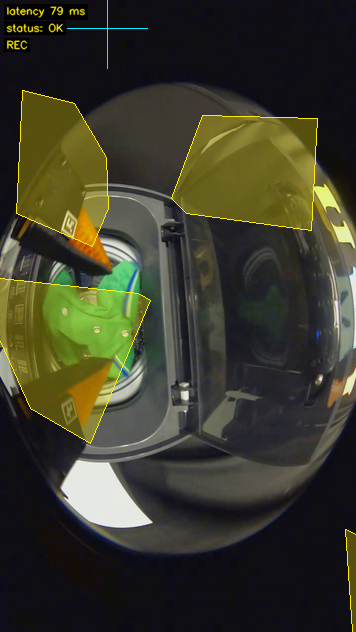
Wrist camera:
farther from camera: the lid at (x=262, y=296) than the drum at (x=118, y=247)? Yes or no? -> no
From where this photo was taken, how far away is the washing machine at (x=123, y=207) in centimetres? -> about 19.6 cm
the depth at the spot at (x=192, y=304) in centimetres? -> about 20.2 cm
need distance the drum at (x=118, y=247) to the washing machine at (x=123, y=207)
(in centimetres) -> about 8.1 cm
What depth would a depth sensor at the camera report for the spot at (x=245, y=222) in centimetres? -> about 13.5 cm
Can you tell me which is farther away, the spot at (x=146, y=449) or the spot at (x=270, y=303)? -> the spot at (x=146, y=449)
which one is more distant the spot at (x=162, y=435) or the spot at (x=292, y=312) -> the spot at (x=162, y=435)
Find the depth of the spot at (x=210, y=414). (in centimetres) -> about 17.6 cm
